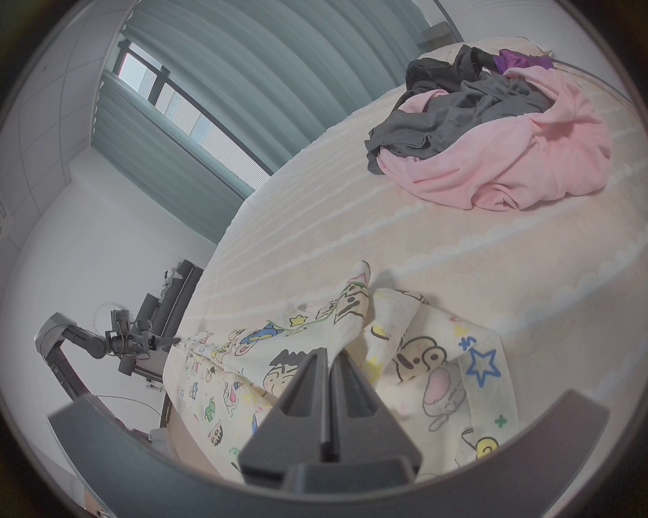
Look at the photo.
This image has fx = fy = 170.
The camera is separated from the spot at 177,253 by 2.07 metres.
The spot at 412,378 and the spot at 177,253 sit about 2.95 metres from each other.
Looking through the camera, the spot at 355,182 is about 0.33 metres away.
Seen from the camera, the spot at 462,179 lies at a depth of 0.14 metres.
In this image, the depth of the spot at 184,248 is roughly 2.17 metres.
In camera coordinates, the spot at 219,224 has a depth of 2.23 metres.
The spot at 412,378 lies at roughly 0.10 metres from the camera.
